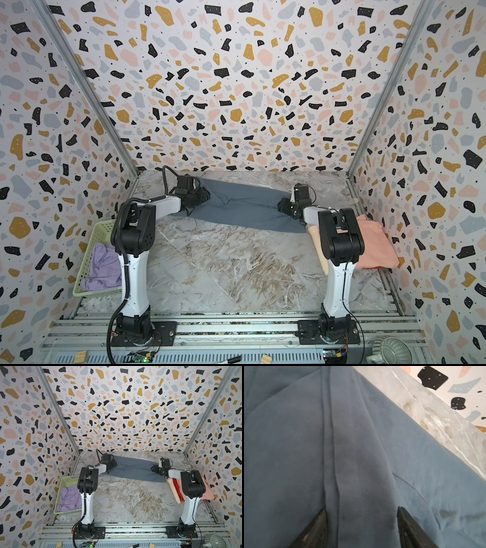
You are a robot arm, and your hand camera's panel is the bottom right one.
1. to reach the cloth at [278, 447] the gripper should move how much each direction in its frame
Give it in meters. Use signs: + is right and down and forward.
-0.062, -0.048, 0.019
